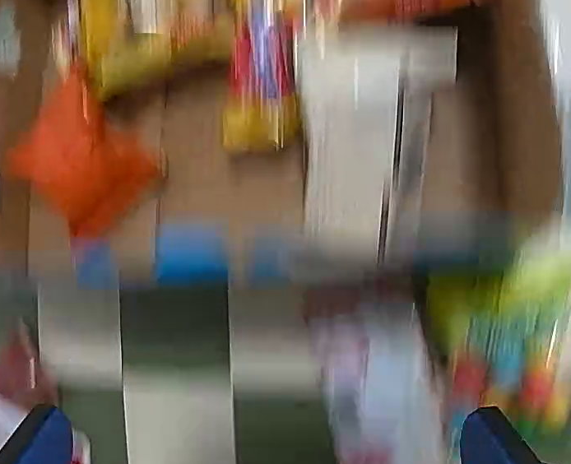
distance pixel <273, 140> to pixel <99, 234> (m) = 0.124
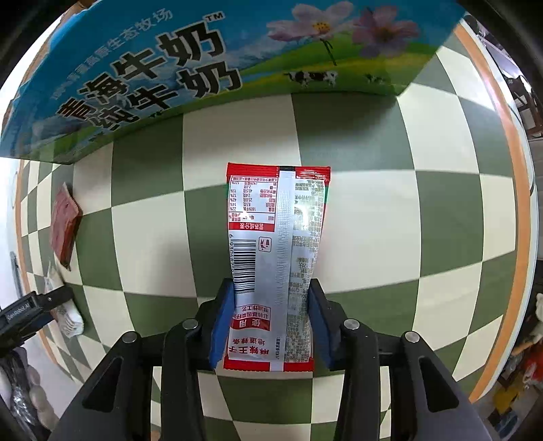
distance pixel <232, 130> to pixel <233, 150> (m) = 0.015
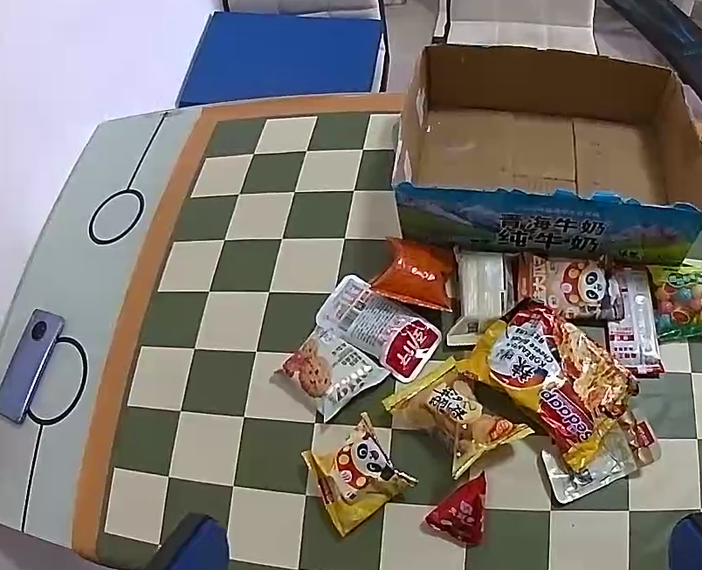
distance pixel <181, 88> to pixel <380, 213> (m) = 0.900
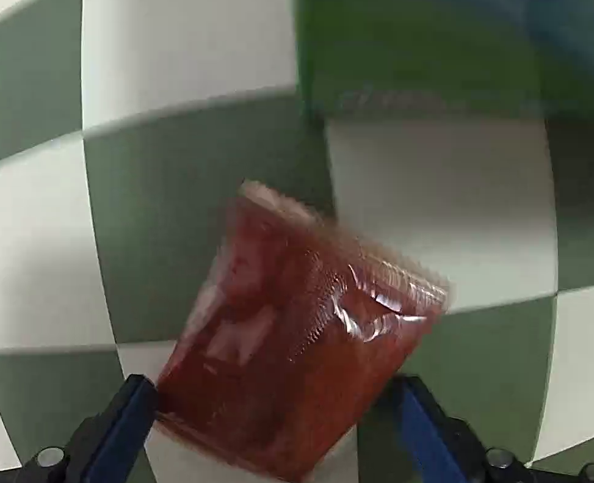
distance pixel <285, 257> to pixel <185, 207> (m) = 0.036
